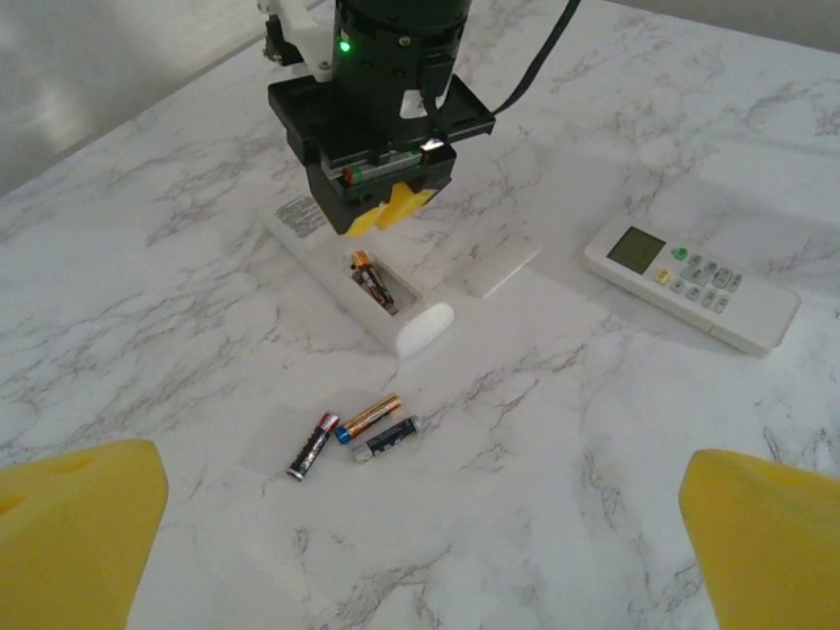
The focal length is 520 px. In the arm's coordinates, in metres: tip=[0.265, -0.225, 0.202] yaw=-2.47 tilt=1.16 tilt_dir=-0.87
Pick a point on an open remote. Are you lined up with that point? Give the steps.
Open remote: at (418, 328)
Spot straight below the gripper: (450, 609)
Error right in the image: about -0.017 m
Error up in the image: about 0.153 m
Image right, in the arm's axes = (cos(yaw), sin(yaw)) = (cos(-2.47), sin(-2.47)) = (-0.783, -0.622)
Image up, in the arm's axes = (-sin(yaw), cos(yaw)) = (0.622, -0.783)
Move = error right * image right + error up * image up = -0.017 * (-0.783, -0.622) + 0.153 * (0.622, -0.783) = (0.108, -0.109) m
Goal = tip + move = (0.265, -0.225) + (0.108, -0.109) = (0.373, -0.334) m
Length of the move = sqrt(0.108^2 + (-0.109)^2) = 0.153 m
Lined up (within 0.02 m)? 0.153 >= 0.02, so no
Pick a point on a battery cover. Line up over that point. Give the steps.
Battery cover: at (496, 269)
Spot straight below the gripper: (450, 609)
Error right in the image: about 0.037 m
Error up in the image: about 0.212 m
Image right, in the arm's axes = (cos(yaw), sin(yaw)) = (cos(-2.47), sin(-2.47)) = (-0.783, -0.622)
Image up, in the arm's axes = (-sin(yaw), cos(yaw)) = (0.622, -0.783)
Move = error right * image right + error up * image up = 0.037 * (-0.783, -0.622) + 0.212 * (0.622, -0.783) = (0.103, -0.189) m
Goal = tip + move = (0.265, -0.225) + (0.103, -0.189) = (0.368, -0.414) m
Length of the move = sqrt(0.103^2 + (-0.189)^2) = 0.215 m
Lined up already (within 0.02 m)? 0.215 >= 0.02, so no
